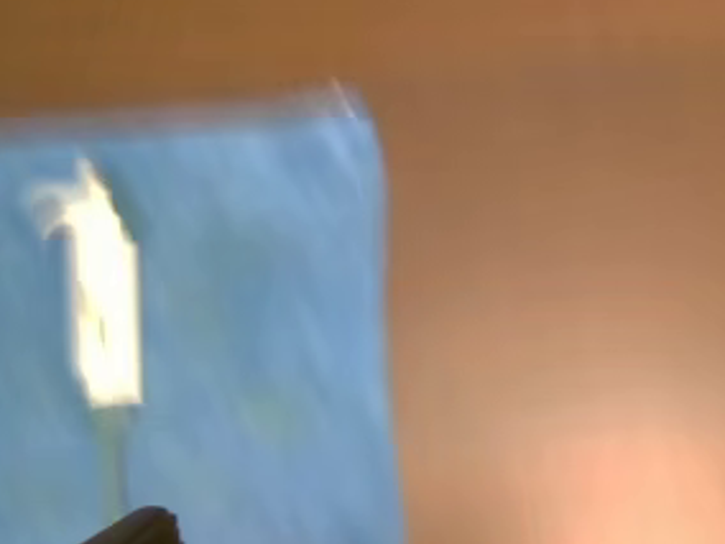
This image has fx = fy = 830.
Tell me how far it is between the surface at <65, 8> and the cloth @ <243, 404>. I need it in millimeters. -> 306
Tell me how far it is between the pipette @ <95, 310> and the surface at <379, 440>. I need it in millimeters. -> 194
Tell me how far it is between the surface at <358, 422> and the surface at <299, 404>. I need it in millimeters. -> 38
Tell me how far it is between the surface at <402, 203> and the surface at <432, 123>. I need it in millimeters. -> 60
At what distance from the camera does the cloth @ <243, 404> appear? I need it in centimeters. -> 52.5
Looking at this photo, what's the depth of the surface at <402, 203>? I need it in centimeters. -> 54.7
